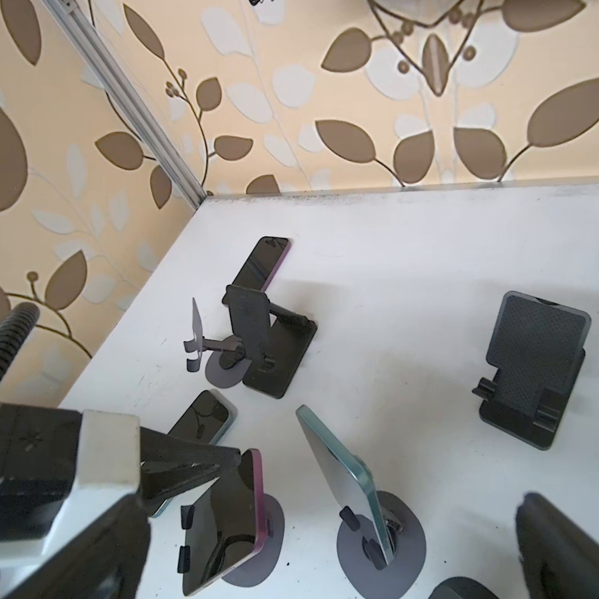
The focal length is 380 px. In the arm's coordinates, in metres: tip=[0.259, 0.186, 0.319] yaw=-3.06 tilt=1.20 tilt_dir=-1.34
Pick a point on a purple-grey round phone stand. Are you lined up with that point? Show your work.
Purple-grey round phone stand: at (384, 584)
Where the gripper would land if lowered straight down: (442, 598)
Error right in the image ~ -0.062 m
Error up in the image ~ 0.018 m
Image right, in the arm's axes = (cos(yaw), sin(yaw)) = (cos(-3.06), sin(-3.06)) = (-0.997, -0.082)
Image up, in the arm's axes = (-sin(yaw), cos(yaw)) = (0.082, -0.997)
Move = error right * image right + error up * image up = -0.062 * (-0.997, -0.082) + 0.018 * (0.082, -0.997) = (0.063, -0.013) m
Goal = tip + move = (0.259, 0.186) + (0.063, -0.013) = (0.322, 0.173) m
Length of the move = sqrt(0.063**2 + (-0.013)**2) = 0.064 m
Lined up (within 0.02 m)? 0.064 >= 0.02, so no
